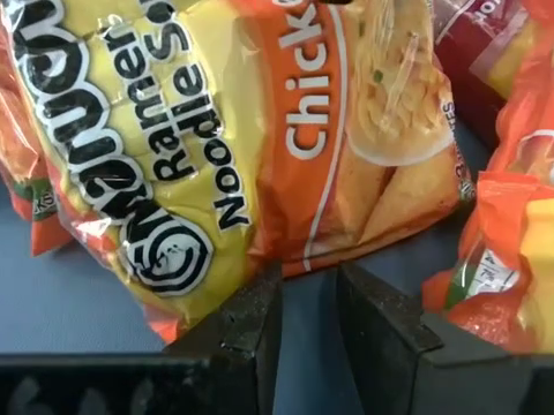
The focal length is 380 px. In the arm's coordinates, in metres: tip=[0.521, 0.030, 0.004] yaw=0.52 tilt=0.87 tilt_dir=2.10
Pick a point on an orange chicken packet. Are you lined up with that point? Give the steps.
Orange chicken packet: pixel (284, 150)
Spot straight below the gripper: (310, 276)
Error right in the image ≈ -0.007 m
Error up in the image ≈ 0.021 m
Image right, in the arm's axes = (cos(yaw), sin(yaw)) = (cos(0.52), sin(0.52)) = (0.868, 0.497)
Image up, in the arm's axes = (-sin(yaw), cos(yaw)) = (-0.497, 0.868)
Move = error right × image right + error up × image up = -0.007 × (0.868, 0.497) + 0.021 × (-0.497, 0.868) = (-0.017, 0.015) m
Target = tip + move = (0.521, 0.030) + (-0.017, 0.015) = (0.504, 0.045) m
Length of the move = √((-0.017)² + 0.015²) = 0.023 m
Lined up (within 0.02 m)? 0.023 ≥ 0.02, so no
